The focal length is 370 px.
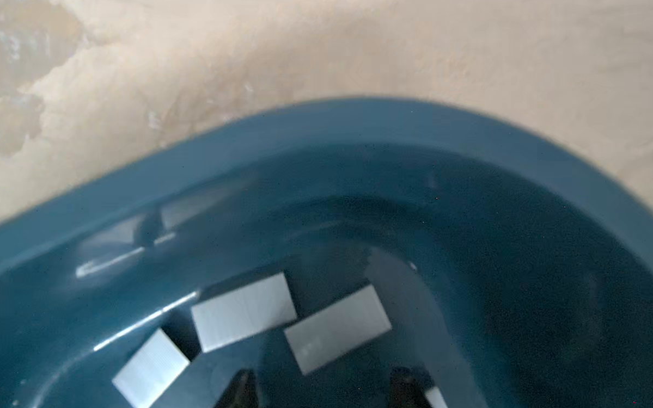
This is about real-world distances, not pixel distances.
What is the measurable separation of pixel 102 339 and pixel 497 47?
0.14 m

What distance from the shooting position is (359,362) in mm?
104

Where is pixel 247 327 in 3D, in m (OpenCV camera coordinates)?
(-0.021, 0.031, 0.101)

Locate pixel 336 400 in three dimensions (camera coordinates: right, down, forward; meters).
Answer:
(0.003, 0.050, 0.104)

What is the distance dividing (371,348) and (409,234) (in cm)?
3.1

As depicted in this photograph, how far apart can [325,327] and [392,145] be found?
0.227ft

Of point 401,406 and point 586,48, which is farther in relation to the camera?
point 586,48

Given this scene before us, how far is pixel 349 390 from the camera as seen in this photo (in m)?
0.10

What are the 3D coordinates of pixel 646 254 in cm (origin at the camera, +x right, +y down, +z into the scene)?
(3.8, 0.6, 4.4)

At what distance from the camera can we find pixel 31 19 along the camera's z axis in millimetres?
111

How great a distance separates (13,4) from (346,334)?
138 mm

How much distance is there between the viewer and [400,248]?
10.4cm

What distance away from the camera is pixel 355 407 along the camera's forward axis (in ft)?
0.34

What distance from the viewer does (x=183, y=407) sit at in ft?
0.34

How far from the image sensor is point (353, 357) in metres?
0.10

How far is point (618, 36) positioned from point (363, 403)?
12.7 centimetres

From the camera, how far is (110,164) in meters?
0.11

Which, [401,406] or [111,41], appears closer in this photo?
[401,406]

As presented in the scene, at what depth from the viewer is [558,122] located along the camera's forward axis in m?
0.11

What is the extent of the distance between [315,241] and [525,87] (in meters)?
0.08
